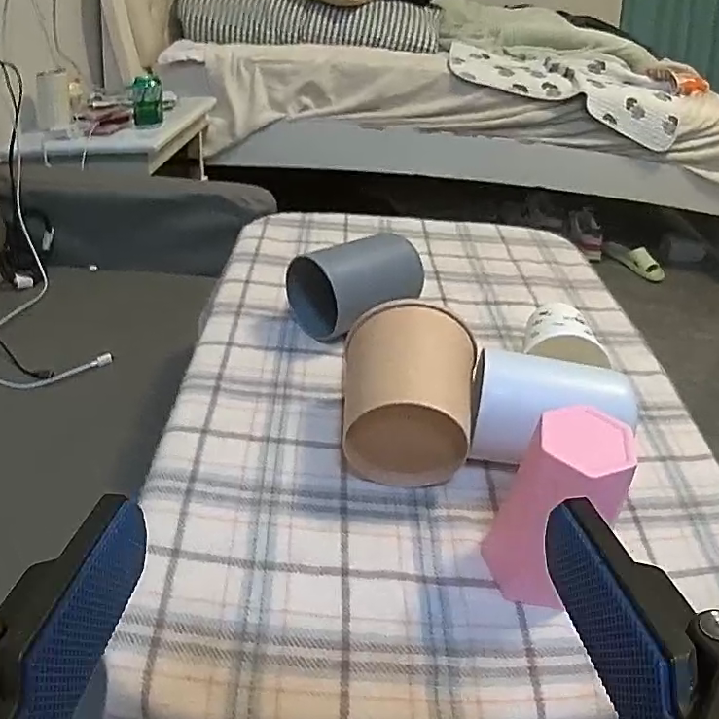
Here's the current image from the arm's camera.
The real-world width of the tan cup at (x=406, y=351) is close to 0.074 m.
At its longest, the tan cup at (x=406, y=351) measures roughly 0.116 m.
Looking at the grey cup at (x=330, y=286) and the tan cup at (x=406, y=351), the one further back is the grey cup.
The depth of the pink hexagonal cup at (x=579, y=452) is 0.255 m.
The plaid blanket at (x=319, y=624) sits 0.279 m from the camera.
